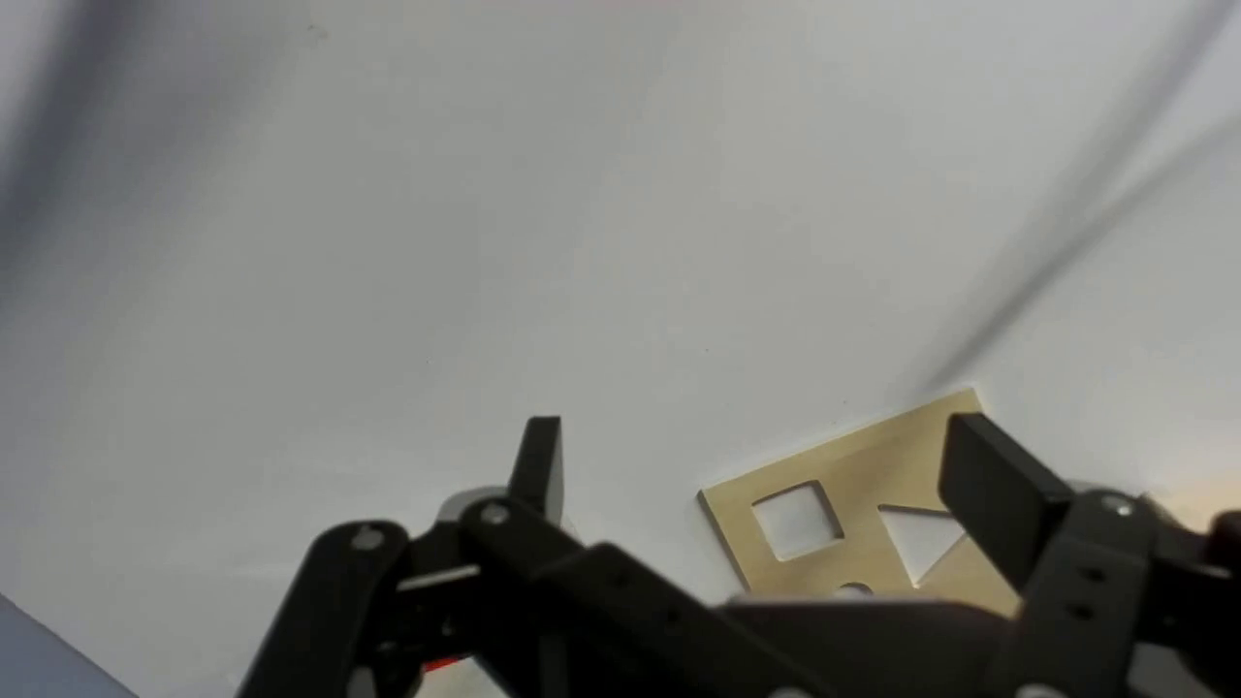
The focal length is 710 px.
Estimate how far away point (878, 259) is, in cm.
30.8
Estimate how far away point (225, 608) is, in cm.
42.7
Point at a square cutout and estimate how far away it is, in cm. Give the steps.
Location: (795, 515)
Edges: (764, 535), (831, 508)
Size in pixels = √((831 − 764)² + (535 − 508)²) = 72 px
Actual size ≈ 3.5 cm
Depth = focal length × actual size ÷ size in pixels = 710 × 3.5 ÷ 72 = 34.5 cm
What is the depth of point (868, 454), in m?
0.331
